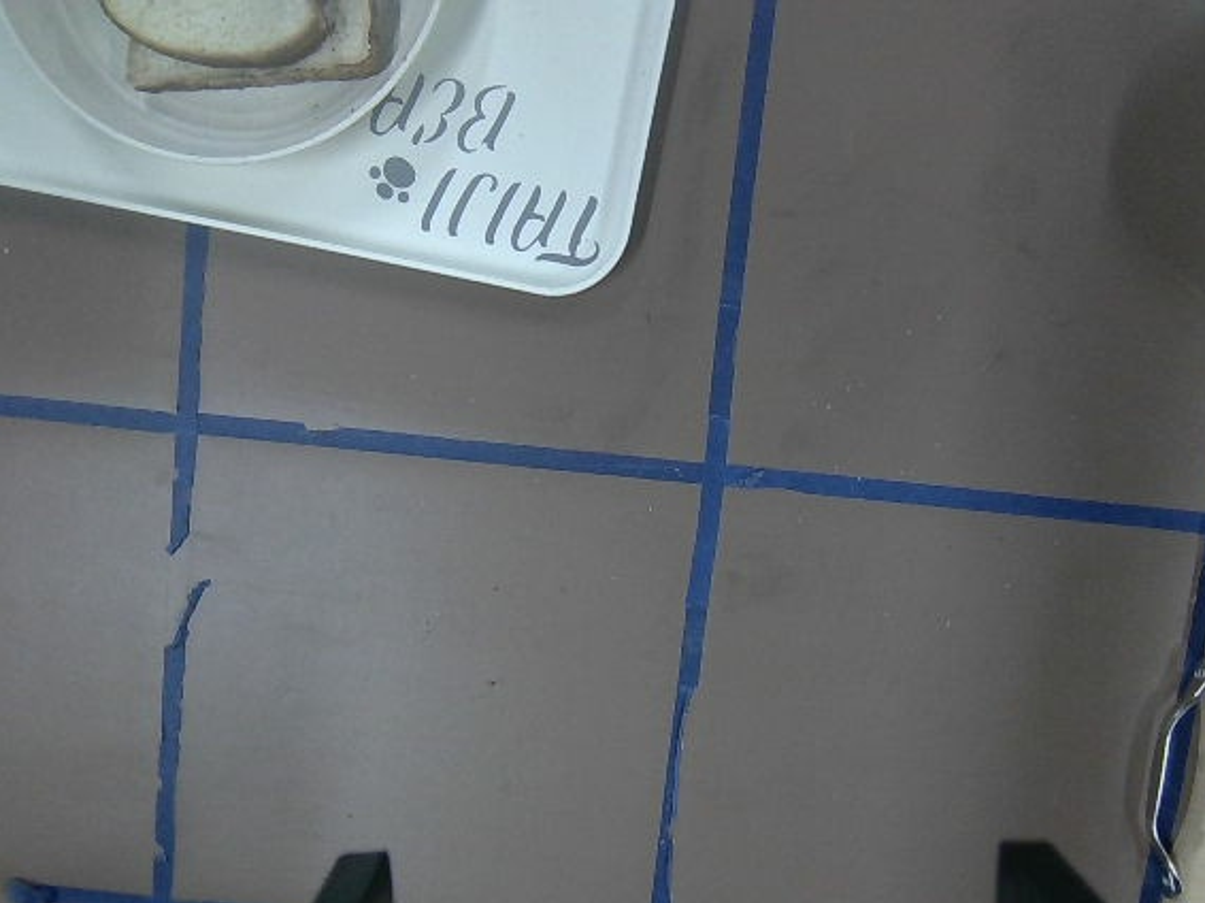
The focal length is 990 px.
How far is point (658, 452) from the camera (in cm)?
45.9
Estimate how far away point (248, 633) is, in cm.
46.6
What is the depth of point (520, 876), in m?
0.483
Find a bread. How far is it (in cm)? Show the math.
Position in the image: (177, 37)
Opposite edges: (128, 34), (326, 34)
Span in pixels = 326 − 128 = 198 px
Actual span ≈ 8.1 cm
Distance from the camera = focal length × actual span ÷ span in pixels = 990 × 8.1 ÷ 198 = 40.5 cm
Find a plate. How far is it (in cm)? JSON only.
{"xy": [73, 43], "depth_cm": 43.9}
